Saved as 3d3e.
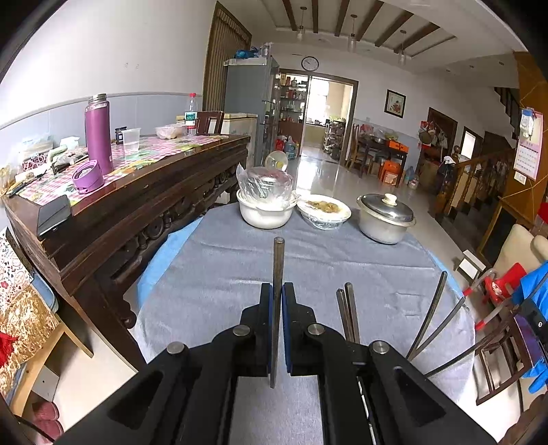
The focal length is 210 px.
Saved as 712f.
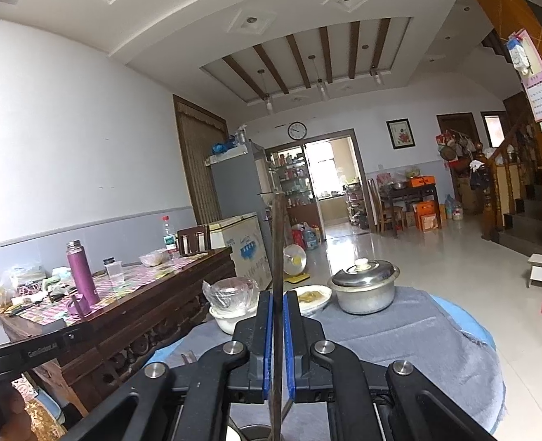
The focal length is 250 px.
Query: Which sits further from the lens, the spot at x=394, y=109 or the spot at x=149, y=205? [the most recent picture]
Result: spot at x=394, y=109
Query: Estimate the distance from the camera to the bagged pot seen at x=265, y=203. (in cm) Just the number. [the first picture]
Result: 56.2
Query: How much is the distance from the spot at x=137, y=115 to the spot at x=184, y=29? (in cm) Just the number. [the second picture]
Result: 95.8
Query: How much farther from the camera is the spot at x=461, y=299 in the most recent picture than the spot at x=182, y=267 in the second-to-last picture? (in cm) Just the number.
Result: 100.7
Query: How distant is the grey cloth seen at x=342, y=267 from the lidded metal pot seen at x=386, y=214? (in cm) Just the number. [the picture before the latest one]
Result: 23.2
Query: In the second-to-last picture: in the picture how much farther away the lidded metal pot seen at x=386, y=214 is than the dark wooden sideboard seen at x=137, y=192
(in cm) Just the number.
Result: 21.5
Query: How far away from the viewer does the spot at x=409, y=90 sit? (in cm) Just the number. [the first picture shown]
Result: 314.0
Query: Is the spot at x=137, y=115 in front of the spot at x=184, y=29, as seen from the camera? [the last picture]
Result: no
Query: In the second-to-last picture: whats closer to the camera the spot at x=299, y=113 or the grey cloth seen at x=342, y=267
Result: grey cloth seen at x=342, y=267
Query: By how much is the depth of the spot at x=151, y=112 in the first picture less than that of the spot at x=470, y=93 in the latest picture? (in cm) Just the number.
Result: 226.8
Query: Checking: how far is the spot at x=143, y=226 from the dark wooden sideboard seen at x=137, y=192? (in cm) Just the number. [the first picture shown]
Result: 8.3
